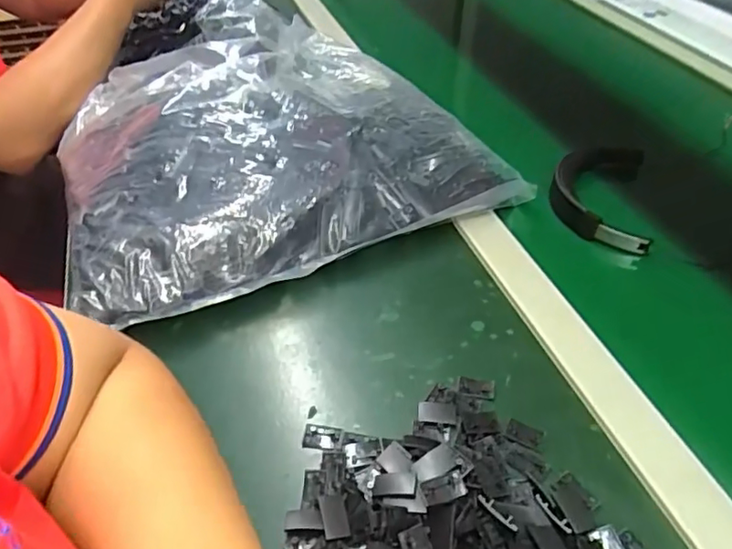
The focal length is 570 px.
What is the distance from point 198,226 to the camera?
43.7cm

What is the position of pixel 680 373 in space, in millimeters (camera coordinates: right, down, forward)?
(327, 103, 589)

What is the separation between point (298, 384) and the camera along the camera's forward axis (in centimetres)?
41.2

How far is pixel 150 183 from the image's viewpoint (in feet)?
1.490

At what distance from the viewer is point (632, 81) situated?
860 mm

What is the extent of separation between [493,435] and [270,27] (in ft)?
2.053

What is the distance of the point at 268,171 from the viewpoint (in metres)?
0.464

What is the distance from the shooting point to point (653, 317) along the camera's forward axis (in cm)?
56.5

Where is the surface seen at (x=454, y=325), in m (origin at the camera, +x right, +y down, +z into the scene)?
(0.070, 0.040, 0.445)

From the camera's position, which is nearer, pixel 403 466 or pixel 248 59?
pixel 403 466

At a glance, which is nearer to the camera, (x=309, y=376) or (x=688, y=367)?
(x=309, y=376)

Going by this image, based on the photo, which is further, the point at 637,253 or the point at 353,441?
the point at 637,253

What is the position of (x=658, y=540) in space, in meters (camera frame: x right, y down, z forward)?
(0.168, 0.153, 0.325)

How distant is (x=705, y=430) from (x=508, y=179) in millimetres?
347

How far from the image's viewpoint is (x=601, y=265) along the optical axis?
0.534 metres

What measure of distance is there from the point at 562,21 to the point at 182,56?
2.307ft

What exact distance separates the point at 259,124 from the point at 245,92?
0.149 ft

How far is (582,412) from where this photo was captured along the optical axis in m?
0.384

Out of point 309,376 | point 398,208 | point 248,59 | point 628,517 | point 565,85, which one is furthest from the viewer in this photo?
point 565,85

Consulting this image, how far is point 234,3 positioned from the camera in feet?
2.370

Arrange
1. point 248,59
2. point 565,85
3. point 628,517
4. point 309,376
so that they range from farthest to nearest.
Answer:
point 565,85, point 248,59, point 309,376, point 628,517

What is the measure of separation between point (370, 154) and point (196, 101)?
15.8cm

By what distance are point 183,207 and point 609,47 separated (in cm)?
77.9
